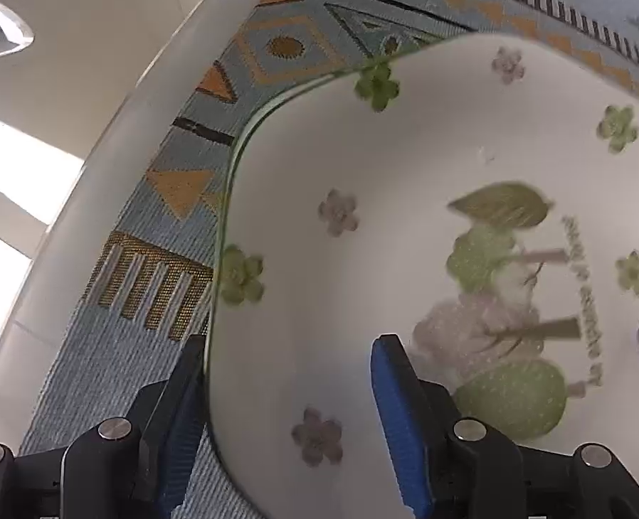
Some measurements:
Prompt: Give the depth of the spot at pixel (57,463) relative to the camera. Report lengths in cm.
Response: 6.9 cm

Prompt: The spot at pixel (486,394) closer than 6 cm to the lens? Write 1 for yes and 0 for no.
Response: 0

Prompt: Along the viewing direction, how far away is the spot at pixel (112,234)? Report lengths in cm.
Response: 15.2 cm

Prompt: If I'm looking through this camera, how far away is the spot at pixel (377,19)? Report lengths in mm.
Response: 203 mm

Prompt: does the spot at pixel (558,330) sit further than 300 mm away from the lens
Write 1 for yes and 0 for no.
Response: 0

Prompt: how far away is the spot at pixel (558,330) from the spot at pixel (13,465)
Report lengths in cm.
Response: 16.9 cm

